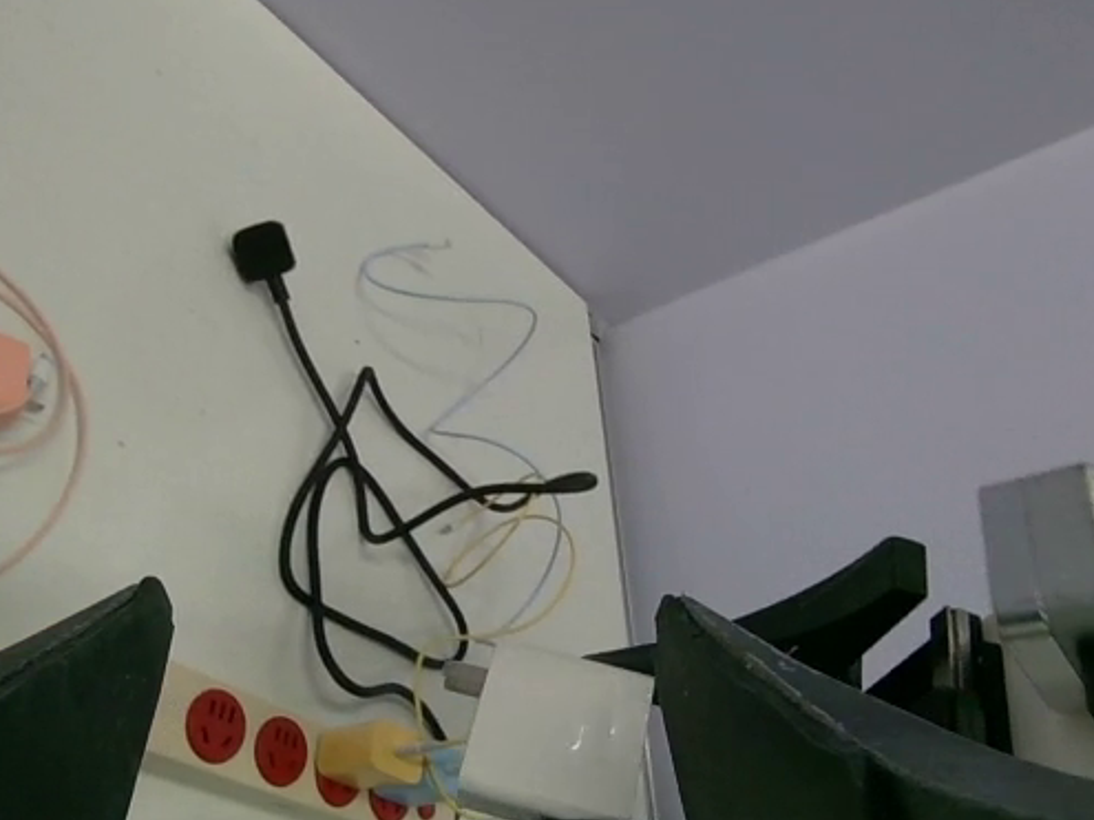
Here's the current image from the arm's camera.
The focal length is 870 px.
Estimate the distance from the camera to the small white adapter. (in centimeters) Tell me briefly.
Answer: The small white adapter sits about 27.9 centimetres away.
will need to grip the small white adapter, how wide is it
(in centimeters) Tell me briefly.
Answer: roughly 5.5 centimetres
